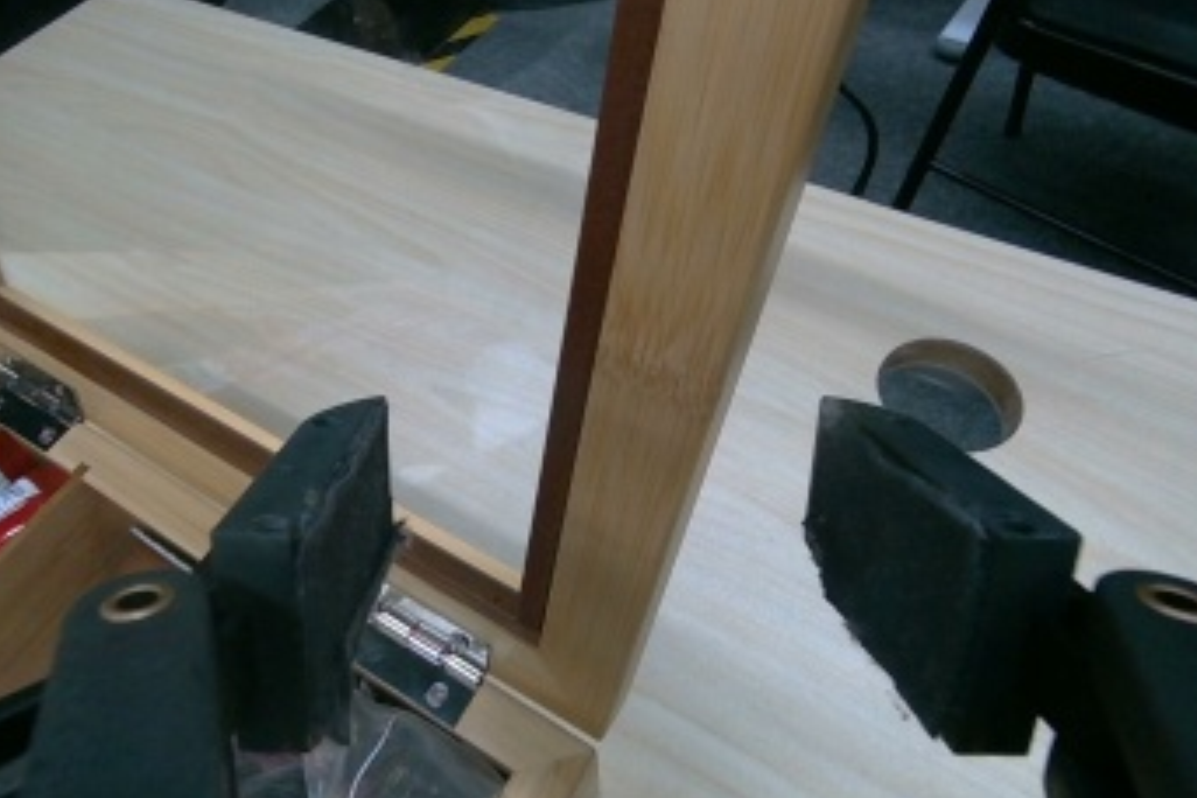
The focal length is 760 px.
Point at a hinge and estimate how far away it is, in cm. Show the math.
Pixel: (425, 659)
Edges: (398, 694), (441, 618)
Size in the image = sqrt((441 - 398)**2 + (694 - 618)**2) = 87 px
Real size ~ 1.9 cm
Depth = focal length * real size / size in the image = 760 * 1.9 / 87 = 16.6 cm
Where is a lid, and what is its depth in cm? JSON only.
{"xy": [729, 47], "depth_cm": 7.7}
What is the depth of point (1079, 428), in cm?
26.5
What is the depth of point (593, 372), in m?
0.11
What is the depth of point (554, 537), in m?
0.13
